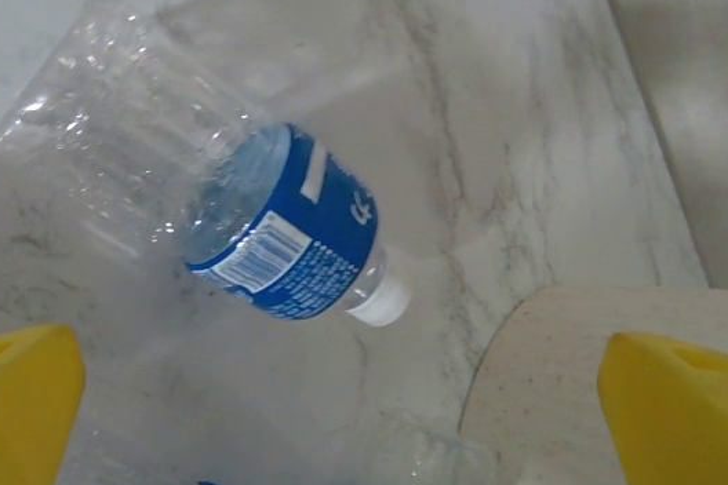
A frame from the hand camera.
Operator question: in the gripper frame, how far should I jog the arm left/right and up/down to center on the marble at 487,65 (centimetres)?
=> right: 9.1 cm and down: 2.8 cm
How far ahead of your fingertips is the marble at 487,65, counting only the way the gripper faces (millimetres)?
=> 263 mm
